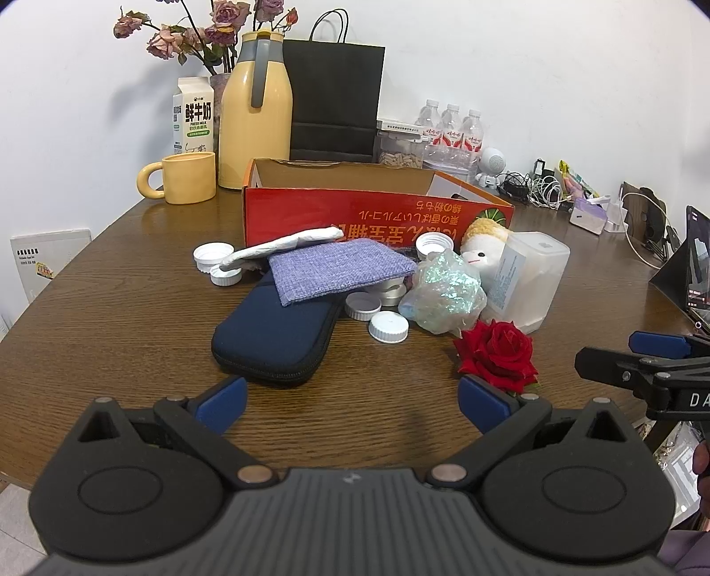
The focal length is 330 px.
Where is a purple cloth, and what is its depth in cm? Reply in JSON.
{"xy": [340, 270], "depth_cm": 23.3}
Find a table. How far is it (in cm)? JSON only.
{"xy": [111, 319], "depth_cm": 22.3}
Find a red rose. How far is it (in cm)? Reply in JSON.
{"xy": [499, 355], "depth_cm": 20.0}
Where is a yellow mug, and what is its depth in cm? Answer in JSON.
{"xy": [187, 177], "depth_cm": 46.4}
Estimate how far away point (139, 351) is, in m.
0.200
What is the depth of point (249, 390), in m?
0.190
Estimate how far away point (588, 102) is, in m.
0.775
